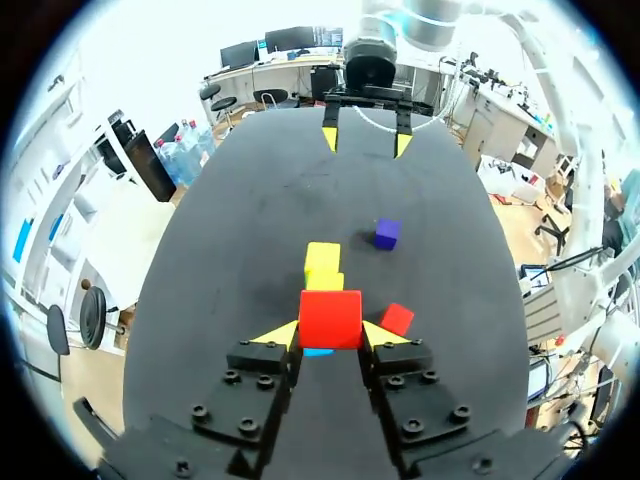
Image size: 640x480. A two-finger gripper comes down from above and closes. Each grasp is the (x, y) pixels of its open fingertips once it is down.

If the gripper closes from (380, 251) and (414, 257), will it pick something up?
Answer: No

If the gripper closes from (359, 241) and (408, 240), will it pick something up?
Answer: Yes

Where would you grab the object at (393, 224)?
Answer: [[368, 233], [401, 241]]

